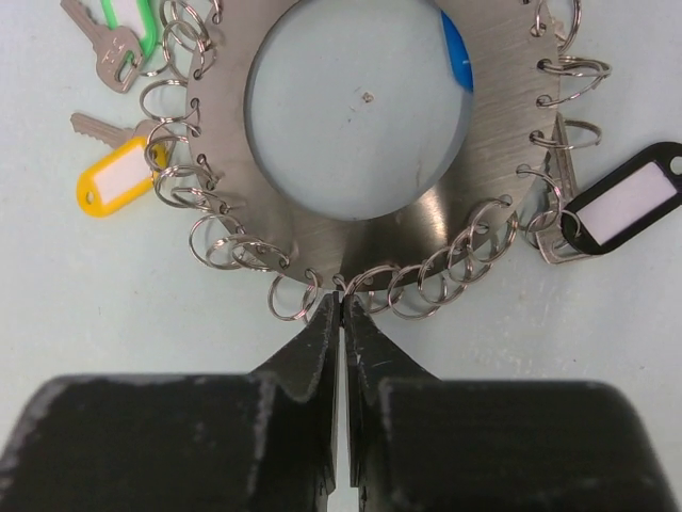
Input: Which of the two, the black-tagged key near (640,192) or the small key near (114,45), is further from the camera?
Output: The small key is further away.
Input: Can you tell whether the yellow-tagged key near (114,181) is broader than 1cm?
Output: yes
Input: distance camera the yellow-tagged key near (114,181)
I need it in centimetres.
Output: It's 18.4cm away.
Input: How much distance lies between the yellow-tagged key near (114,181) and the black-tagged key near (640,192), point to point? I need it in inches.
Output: Approximately 8.3in.
